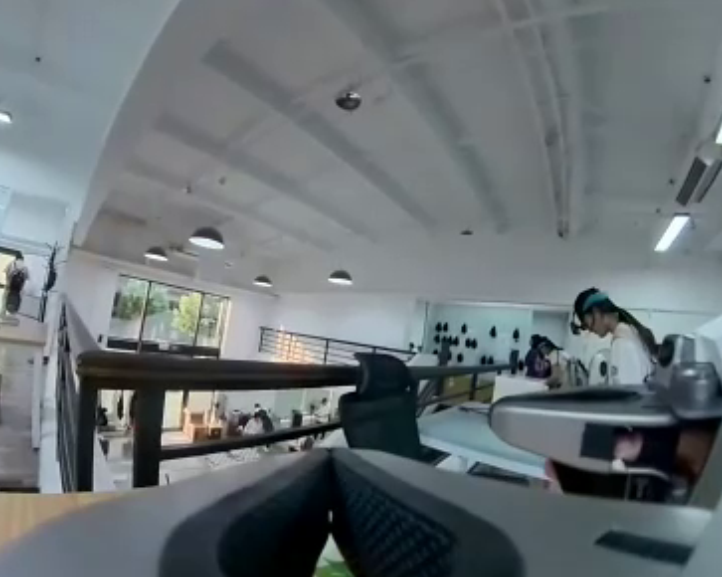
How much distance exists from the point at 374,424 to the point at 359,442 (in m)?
0.090

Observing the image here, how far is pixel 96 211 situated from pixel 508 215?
6327mm

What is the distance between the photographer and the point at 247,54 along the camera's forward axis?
248.4 cm

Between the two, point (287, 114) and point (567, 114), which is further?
point (287, 114)

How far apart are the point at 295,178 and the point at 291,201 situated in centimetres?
67.0

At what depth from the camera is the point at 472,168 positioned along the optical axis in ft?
13.106

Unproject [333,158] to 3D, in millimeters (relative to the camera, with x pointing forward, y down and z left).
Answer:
(4160, -1895, 374)

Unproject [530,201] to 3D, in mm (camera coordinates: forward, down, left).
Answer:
(4544, -1400, -2745)

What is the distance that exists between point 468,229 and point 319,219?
3.005m

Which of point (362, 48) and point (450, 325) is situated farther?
point (450, 325)

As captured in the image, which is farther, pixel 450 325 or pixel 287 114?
pixel 450 325

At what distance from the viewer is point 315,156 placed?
162.80 inches

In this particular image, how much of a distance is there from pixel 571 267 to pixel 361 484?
605.4 cm

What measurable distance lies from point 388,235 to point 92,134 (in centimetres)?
585.7

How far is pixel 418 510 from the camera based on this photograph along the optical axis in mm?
66

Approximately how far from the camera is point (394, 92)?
2917mm

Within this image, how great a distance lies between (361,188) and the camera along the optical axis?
4.876m

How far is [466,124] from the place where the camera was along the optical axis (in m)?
3.194

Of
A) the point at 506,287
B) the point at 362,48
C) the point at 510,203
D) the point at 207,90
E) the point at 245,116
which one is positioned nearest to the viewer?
the point at 362,48

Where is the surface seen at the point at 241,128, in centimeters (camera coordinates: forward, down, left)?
(359.7, -219.5, 156.0)

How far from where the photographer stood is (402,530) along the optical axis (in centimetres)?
6.8

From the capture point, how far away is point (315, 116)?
3.426m

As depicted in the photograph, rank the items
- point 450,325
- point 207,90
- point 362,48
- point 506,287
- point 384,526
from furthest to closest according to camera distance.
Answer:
point 450,325
point 506,287
point 207,90
point 362,48
point 384,526
